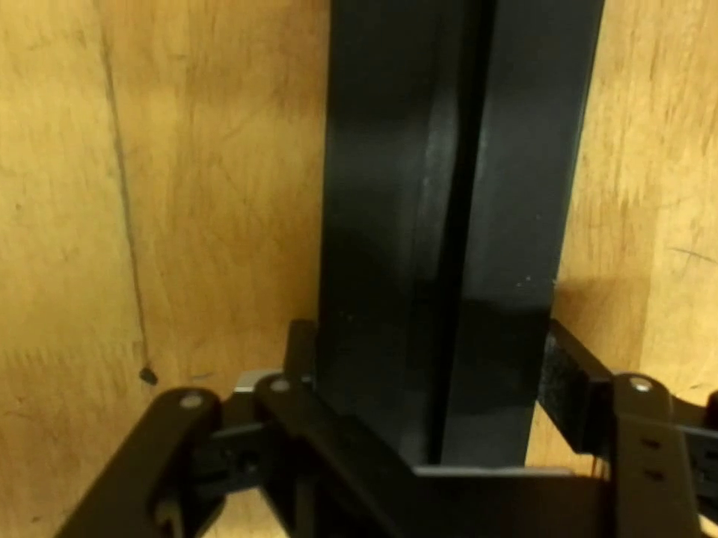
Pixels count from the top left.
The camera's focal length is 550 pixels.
[request] How far off is the matte-black grooved bar at pixel [376, 246] from whoever took this picture? Measure in inches.
[reply] 5.6 in
[request] Depth reading at pixel [677, 330]? Measure in inches.
[reply] 7.0 in
[request] depth from camera for pixel [603, 240]
Measure in inches.
[reply] 6.6 in
[request] Which is nearer to the camera, would you say: pixel [531, 490] or pixel [180, 310]?
[reply] Pixel [531, 490]
[request] Find out if pixel [562, 382] is farther than 10 in from the camera
[reply] No
